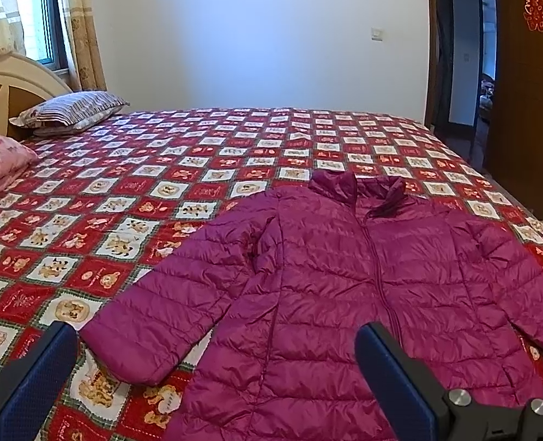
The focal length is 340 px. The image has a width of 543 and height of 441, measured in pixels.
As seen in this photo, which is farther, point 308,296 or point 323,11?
point 323,11

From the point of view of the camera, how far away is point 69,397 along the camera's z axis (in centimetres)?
28.8

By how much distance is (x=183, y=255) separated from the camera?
1.698 feet

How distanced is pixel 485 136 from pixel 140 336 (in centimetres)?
473.7

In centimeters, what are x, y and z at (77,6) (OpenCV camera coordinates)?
(-113.3, -135.5, 151.0)

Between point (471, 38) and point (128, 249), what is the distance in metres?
4.719

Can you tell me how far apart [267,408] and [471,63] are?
15.631 feet

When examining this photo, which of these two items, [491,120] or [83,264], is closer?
[83,264]

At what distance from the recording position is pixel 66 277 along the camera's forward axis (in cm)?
46.0

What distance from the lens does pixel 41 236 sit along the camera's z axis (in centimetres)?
56.6

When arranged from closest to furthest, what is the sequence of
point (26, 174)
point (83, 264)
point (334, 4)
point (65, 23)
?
1. point (83, 264)
2. point (26, 174)
3. point (65, 23)
4. point (334, 4)

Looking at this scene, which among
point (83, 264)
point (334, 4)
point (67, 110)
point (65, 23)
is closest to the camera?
point (83, 264)

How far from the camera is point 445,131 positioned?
3.923m

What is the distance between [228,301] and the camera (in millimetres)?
436

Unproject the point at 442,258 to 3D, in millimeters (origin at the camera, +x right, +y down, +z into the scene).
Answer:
(284, 59, 500)

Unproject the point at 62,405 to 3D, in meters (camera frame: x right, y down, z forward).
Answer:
(-0.222, 0.209, 0.278)

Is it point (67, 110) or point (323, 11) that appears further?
point (323, 11)

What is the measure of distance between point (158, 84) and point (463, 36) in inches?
149.16

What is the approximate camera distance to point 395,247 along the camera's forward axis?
21.14 inches

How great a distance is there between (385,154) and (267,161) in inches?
15.41

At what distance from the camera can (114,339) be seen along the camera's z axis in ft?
1.151

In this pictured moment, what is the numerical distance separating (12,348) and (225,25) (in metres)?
2.410

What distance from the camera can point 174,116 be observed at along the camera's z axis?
1521 millimetres
